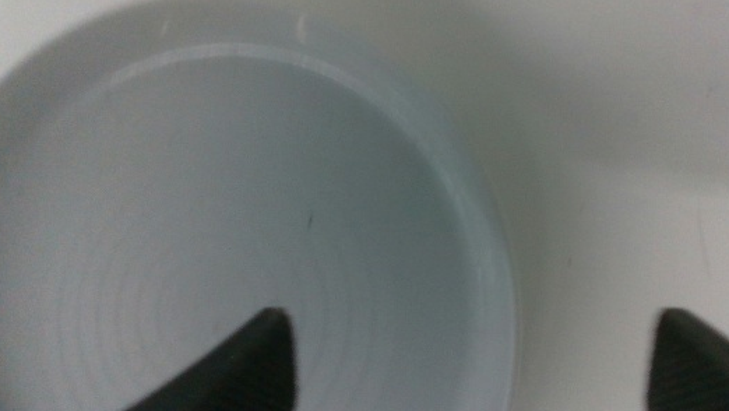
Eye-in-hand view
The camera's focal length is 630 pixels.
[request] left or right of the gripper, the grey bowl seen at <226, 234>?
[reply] Left.
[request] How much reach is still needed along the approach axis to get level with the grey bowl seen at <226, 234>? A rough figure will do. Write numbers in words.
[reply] Seven centimetres.
